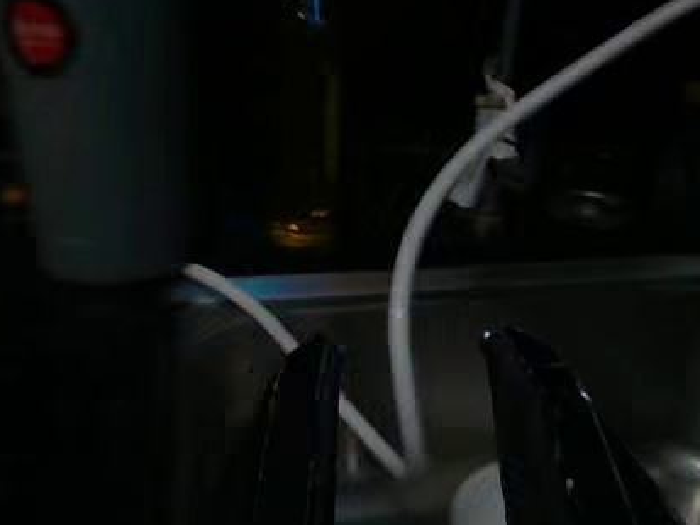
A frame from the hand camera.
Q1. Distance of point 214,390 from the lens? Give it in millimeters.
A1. 456 mm

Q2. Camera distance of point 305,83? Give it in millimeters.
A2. 482 mm

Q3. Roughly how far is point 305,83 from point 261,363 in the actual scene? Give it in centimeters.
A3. 19.6 cm

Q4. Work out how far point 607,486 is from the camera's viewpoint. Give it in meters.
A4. 0.072 m

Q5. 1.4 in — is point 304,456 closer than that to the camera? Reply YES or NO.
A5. NO

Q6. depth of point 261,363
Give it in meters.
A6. 0.484 m

